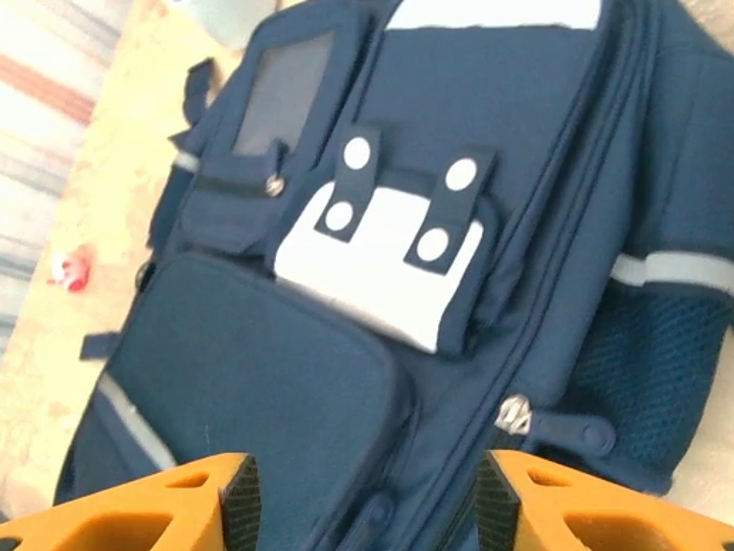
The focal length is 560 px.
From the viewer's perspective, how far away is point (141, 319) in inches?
14.36

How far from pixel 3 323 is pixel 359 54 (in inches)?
25.02

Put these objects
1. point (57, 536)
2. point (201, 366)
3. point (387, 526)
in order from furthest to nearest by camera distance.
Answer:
1. point (201, 366)
2. point (387, 526)
3. point (57, 536)

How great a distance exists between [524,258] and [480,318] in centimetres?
2.9

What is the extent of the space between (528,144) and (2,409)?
0.652 meters

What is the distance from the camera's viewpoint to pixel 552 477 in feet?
0.264

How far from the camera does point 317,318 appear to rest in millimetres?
252

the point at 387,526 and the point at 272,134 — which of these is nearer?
the point at 387,526

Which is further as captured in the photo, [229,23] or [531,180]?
[229,23]

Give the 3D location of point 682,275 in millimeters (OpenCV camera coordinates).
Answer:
(113, 0, 197)

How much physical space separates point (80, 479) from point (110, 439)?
0.044 metres

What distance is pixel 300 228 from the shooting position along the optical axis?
0.296 meters

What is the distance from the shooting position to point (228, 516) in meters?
0.076

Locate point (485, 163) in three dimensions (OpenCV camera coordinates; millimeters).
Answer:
(50, -48, 235)

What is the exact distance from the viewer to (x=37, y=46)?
69.9cm

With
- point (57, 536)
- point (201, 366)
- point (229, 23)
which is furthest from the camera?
point (229, 23)

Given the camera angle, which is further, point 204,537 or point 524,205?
point 524,205

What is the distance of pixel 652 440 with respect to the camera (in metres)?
0.193

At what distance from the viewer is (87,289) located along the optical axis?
0.582 metres

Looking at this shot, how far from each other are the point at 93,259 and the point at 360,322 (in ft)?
1.478

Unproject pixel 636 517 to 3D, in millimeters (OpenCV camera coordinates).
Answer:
(34, 31, 69)

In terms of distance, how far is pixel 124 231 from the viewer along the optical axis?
0.570 meters

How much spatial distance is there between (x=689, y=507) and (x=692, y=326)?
0.089m
